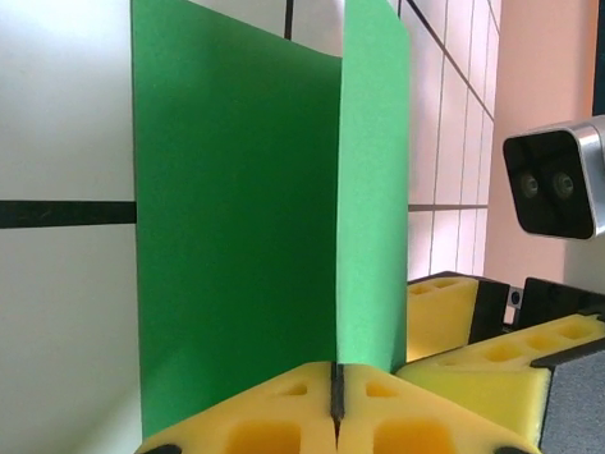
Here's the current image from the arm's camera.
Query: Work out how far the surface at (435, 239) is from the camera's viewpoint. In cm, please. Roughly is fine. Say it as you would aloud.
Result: thirty-three centimetres
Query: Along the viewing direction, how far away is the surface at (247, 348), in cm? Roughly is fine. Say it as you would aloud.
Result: thirteen centimetres
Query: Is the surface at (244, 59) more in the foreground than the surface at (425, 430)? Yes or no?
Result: no
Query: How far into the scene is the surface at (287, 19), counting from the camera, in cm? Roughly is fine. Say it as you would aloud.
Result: thirteen centimetres
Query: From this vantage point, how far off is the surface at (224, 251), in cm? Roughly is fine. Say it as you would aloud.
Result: twelve centimetres
